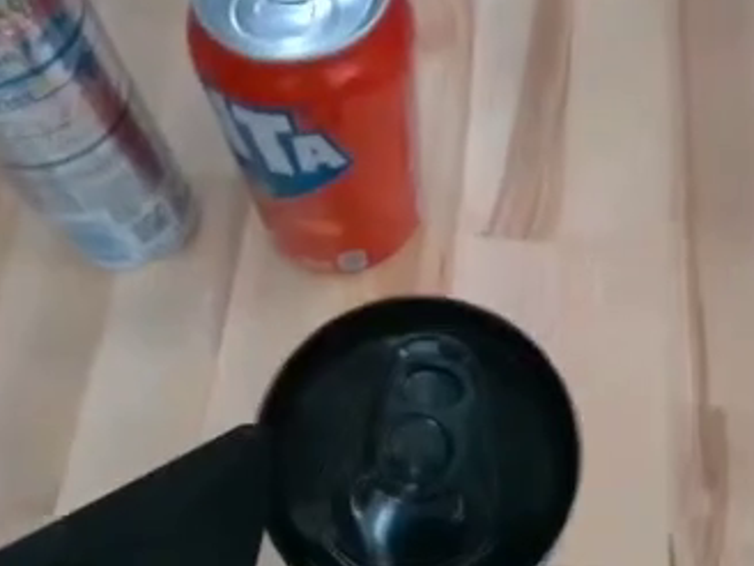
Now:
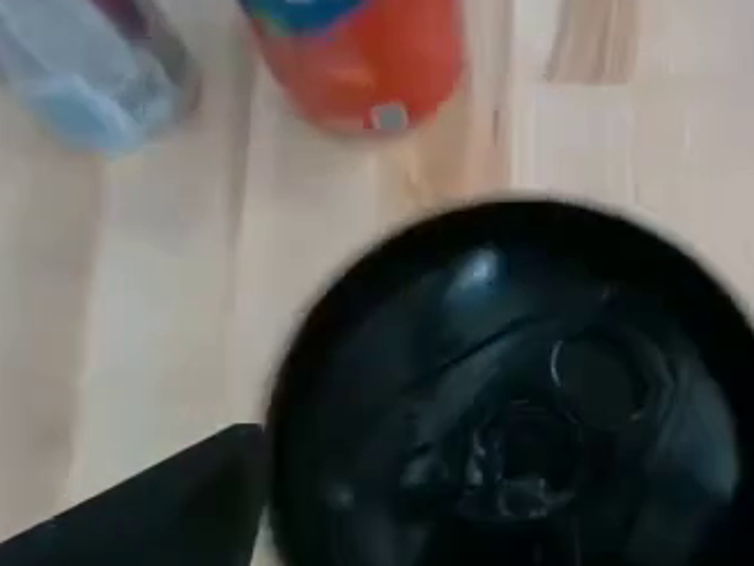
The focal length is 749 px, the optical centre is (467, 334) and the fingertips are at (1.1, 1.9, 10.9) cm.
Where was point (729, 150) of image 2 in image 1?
[630, 300]
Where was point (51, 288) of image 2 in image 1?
[56, 374]
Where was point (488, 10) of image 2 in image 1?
[441, 178]
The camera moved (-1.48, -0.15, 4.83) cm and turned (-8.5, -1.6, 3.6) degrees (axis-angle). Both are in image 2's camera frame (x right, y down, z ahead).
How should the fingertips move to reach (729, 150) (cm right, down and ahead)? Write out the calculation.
Same point in image 1: (630, 300)
Lens distortion: small
With the camera's turn undone = (630, 300) rotated by (8.5, 1.6, -3.6) degrees = (649, 175)
Shift in x = 649 − 729 = -80 px
Pixels from centre = 649 − 467 = 182 px
Depth = (focal length × move right − pixels from centre × move ahead) ÷ shift = (749 × (-1.48) − 182 × 4.83) ÷ (-80) = (-1108.52 − 879.06) ÷ (-80) = -1987.58 ÷ (-80) = 24.8 cm
Right of the camera = (x − centre x) × depth ÷ focal length = (729 − 467) × 24.8 ÷ 749 = 8.7 cm
Down from the camera = (y − centre y) × depth ÷ focal length = (150 − 334) × 24.8 ÷ 749 = -6.1 cm
Offset = (right, down, depth) − fingertips = (8.7, -6.1, 24.8) − (1.1, 1.9, 10.9) = (7.6, -8.0, 13.9) cm
Between the fingers? no
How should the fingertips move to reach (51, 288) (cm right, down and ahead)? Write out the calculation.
Same point in image 1: (56, 374)
Lens distortion: small
With the camera's turn undone = (56, 374) rotated by (8.5, 1.6, -3.6) degrees = (82, 288)
Shift in x = 82 − 51 = 31 px
Pixels from centre = 82 − 467 = -385 px
Depth = (focal length × move right − pixels from centre × move ahead) ÷ shift = (749 × (-1.48) − (-385) × 4.83) ÷ 31 = (-1108.52 − (-1859.55)) ÷ 31 = 751.03 ÷ 31 = 24.2 cm
Right of the camera ≈ -13.6 cm
Down from the camera ≈ -1.5 cm
Offset = (right, down, depth) − fingertips = (-13.6, -1.5, 24.2) − (1.1, 1.9, 10.9) = (-14.7, -3.4, 13.3) cm
Between the fingers? no
